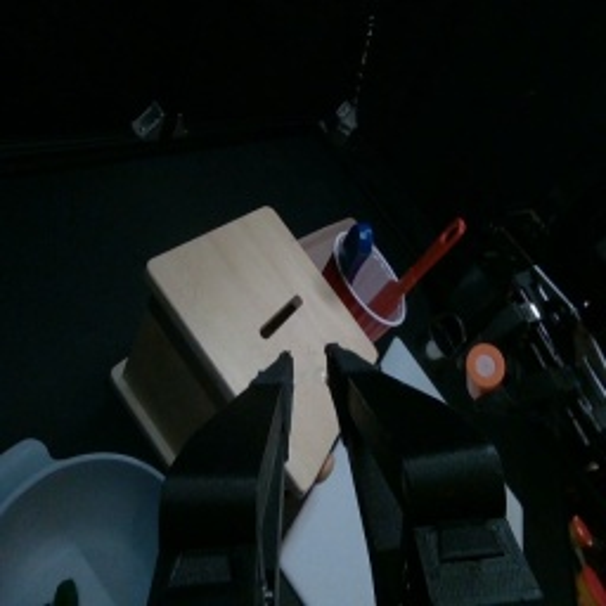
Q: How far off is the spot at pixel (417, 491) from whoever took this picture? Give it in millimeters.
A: approx. 71 millimeters
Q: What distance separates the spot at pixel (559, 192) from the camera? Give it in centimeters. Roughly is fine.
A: approx. 65 centimeters
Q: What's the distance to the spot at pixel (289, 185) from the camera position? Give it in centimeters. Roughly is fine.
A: approx. 61 centimeters
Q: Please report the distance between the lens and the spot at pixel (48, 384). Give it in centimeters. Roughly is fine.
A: approx. 27 centimeters
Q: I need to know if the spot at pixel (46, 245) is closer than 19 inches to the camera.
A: yes
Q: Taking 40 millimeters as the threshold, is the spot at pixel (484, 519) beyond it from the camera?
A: yes
